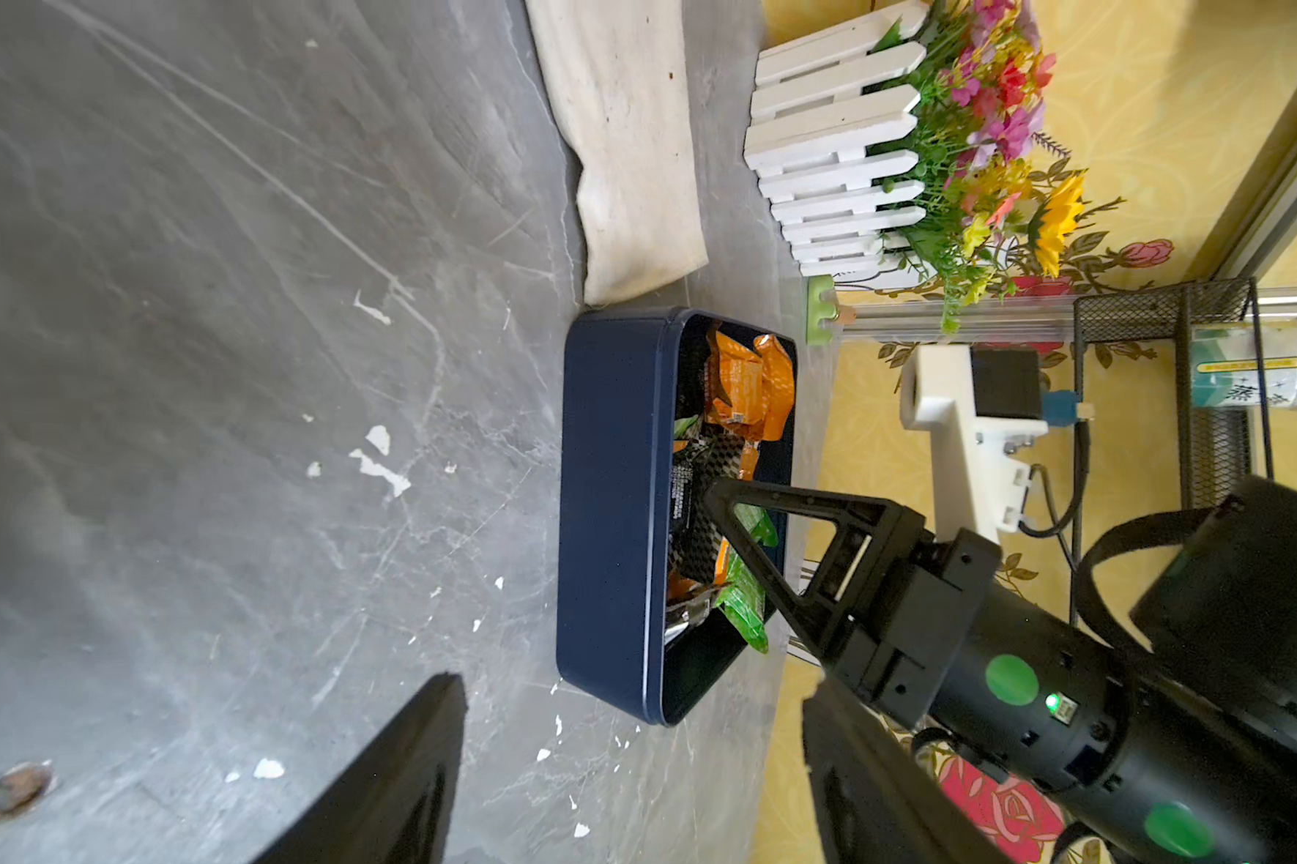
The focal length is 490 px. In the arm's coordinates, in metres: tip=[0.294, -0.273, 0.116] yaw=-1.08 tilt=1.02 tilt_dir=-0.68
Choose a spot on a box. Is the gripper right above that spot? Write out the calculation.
Box: pixel (603, 517)
Spot straight below the gripper: (337, 569)
Error right in the image ≈ 0.103 m
Error up in the image ≈ -0.006 m (as if seen from straight overhead; perspective puts the point's pixel above the landing spot)
Image right, in the arm's axes = (cos(yaw), sin(yaw)) = (cos(-1.08), sin(-1.08)) = (0.471, -0.882)
Image up, in the arm's axes = (-sin(yaw), cos(yaw)) = (0.882, 0.471)
Move = error right × image right + error up × image up = 0.103 × (0.471, -0.882) + (-0.006) × (0.882, 0.471) = (0.043, -0.094) m
Target = tip + move = (0.294, -0.273) + (0.043, -0.094) = (0.337, -0.367) m
Length of the move = √(0.043² + (-0.094)²) = 0.103 m
Lined up (within 0.02 m)? 0.103 ≥ 0.02, so no
